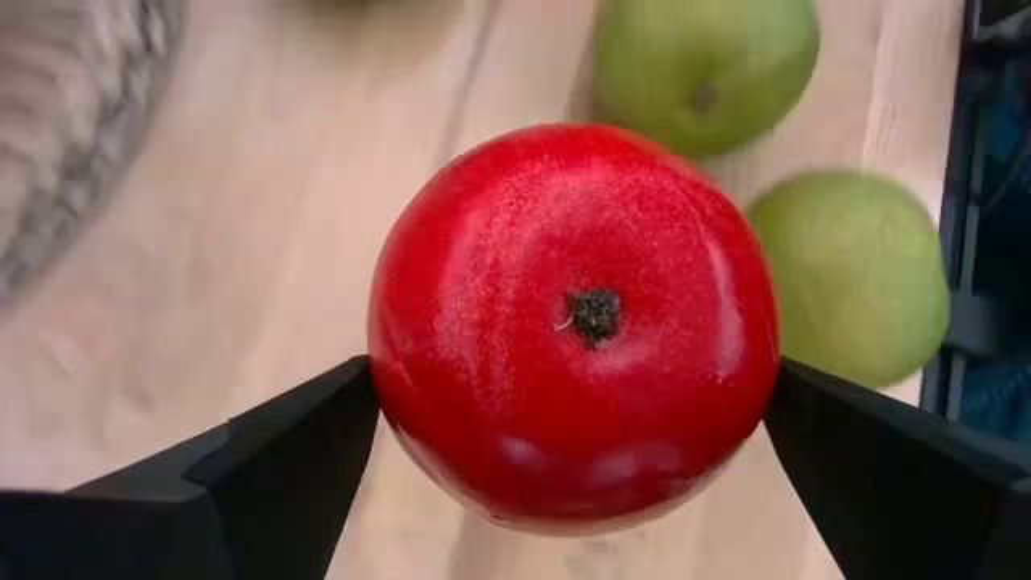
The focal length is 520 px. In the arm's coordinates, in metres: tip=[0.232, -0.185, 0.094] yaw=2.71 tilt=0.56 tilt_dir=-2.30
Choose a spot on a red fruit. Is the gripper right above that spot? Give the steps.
Red fruit: pixel (574, 313)
Where the gripper would land: (567, 386)
Offset right in the image ~ -0.005 m
Offset up in the image ~ 0.012 m
Image right, in the arm's axes = (cos(yaw), sin(yaw)) = (cos(2.71), sin(2.71)) = (-0.908, 0.418)
Image up, in the arm's axes = (-sin(yaw), cos(yaw)) = (-0.418, -0.908)
Move = offset right * image right + offset up * image up = -0.005 * (-0.908, 0.418) + 0.012 * (-0.418, -0.908) = (0.000, -0.013) m
Goal = tip + move = (0.232, -0.185) + (0.000, -0.013) = (0.232, -0.198) m
Distance to move = sqrt(0.000**2 + (-0.013)**2) = 0.013 m
Lined up (within 0.02 m)? 0.013 < 0.02, so yes
